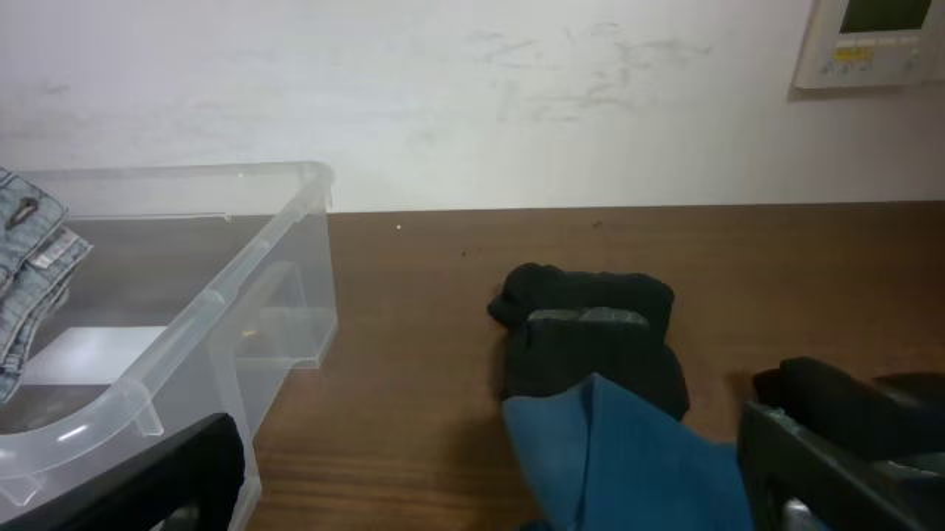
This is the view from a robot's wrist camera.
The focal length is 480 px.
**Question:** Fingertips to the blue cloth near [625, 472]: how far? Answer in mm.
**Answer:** It measures 134 mm.

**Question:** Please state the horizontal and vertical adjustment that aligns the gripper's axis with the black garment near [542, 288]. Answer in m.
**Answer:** Go 0.060 m right and 0.115 m down.

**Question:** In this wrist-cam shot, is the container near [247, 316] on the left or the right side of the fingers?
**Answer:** From what I can see, left.

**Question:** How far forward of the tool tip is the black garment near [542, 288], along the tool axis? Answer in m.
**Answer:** Around 0.287 m to go.

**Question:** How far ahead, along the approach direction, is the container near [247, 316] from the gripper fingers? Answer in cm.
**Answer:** The container near [247, 316]: 17.0 cm.

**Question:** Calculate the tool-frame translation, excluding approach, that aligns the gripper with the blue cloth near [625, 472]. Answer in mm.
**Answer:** It's 65 mm right and 91 mm down in the gripper's frame.

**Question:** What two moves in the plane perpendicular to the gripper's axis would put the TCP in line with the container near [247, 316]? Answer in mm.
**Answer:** The alignment correction needed for the container near [247, 316] in the tool frame is 131 mm left and 74 mm down.

